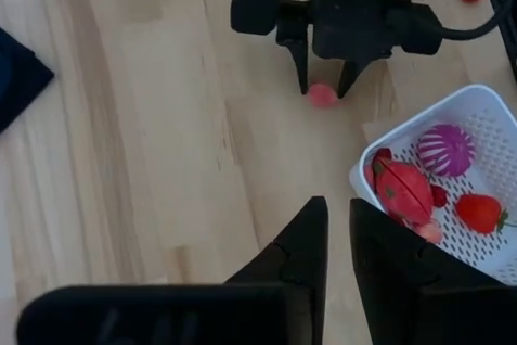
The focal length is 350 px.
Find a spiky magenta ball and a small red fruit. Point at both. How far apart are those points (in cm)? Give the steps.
Spiky magenta ball: at (441, 151), depth ≈ 35.3 cm
Small red fruit: at (479, 214), depth ≈ 35.6 cm
Gap across the image ≈ 7.6 cm
Depth gap = 35.6 - 35.3 = 0.3 cm
Total distance = √(gap across the image² + depth gap²) = √(7.6² + 0.3²) = 7.6 cm
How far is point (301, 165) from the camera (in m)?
0.375
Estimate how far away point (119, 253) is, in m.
0.345
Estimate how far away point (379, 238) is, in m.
0.077
